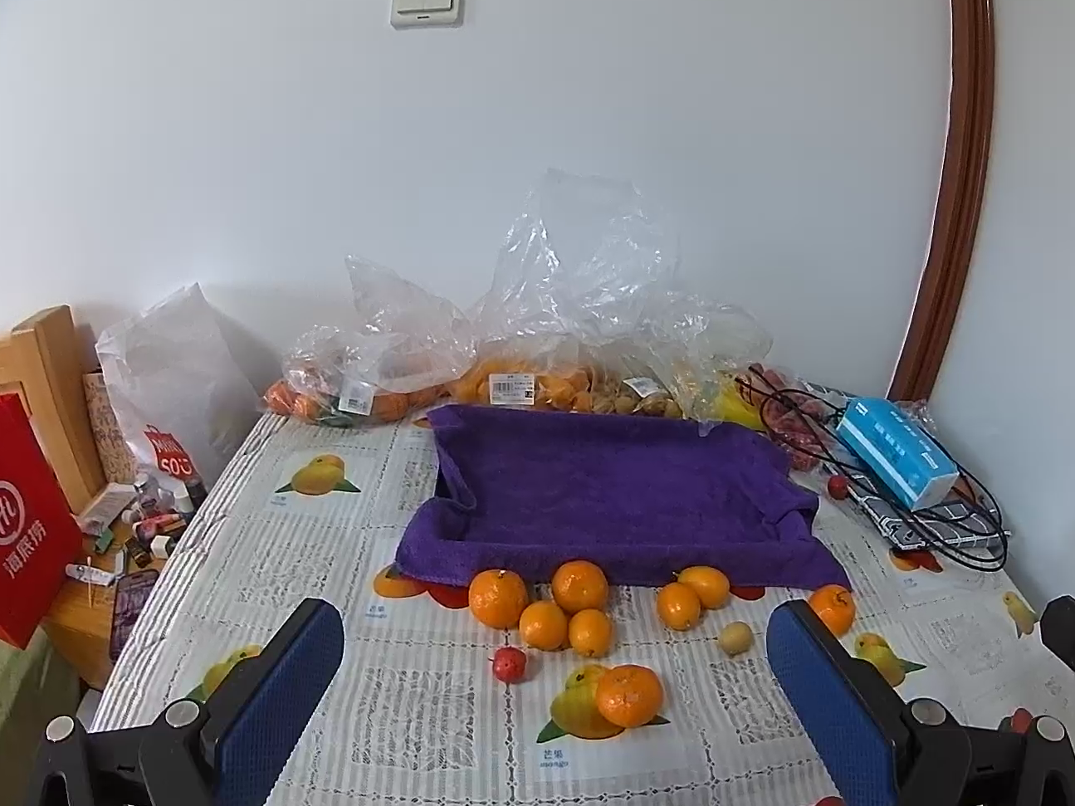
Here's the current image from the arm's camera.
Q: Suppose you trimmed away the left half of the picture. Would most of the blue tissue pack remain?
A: yes
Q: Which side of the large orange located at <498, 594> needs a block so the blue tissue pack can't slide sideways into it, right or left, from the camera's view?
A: right
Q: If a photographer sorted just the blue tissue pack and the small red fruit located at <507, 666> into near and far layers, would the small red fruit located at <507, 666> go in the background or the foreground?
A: the foreground
